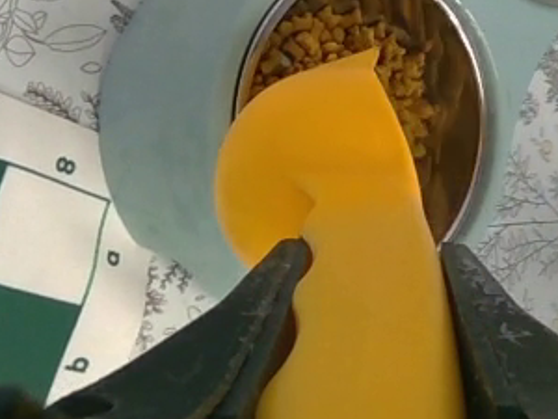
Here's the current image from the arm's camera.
- what is distance of the point at <138, 202> to the camera
A) 14.5 centimeters
B) 27.7 centimeters
- B
- Is the point at <19, 97> more distant from the camera than 40 centimeters?
A) Yes
B) No
- B
- When you look at this picture and think about how far things are from the camera, which would you say is nearer, the point at <13, 300> or the point at <527, 108>?
A) the point at <13, 300>
B) the point at <527, 108>
- A
- Determine whether the point at <2, 161> is located at a distance greater than 21 centimeters from the camera.
A) Yes
B) No
- A
- What's the depth to the point at <157, 54>?
A) 133.1 centimeters
B) 26.6 centimeters
C) 45.5 centimeters
D) 77.8 centimeters
- B
- Along the viewing direction, how far away is the point at <92, 377>?
A) 6.4 centimeters
B) 28.6 centimeters
C) 13.6 centimeters
- B
